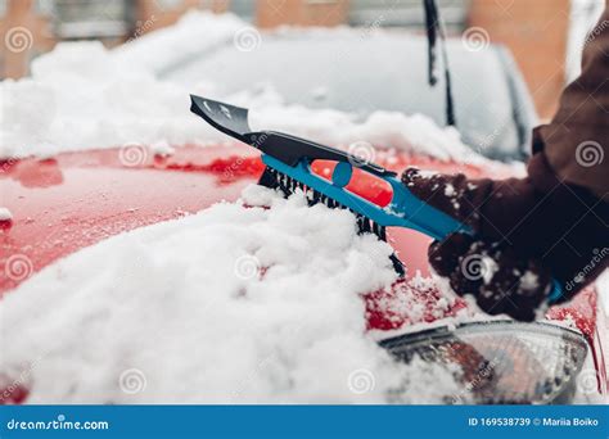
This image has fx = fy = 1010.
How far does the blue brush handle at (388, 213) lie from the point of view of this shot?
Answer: 1167 mm.
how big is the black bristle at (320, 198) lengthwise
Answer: 213 mm.
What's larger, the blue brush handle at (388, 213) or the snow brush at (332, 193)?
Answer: The snow brush.
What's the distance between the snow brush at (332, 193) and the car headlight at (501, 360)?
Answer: 276 mm.
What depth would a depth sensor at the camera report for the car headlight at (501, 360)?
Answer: 1087 mm.
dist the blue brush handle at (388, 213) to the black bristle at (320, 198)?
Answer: 89 mm.
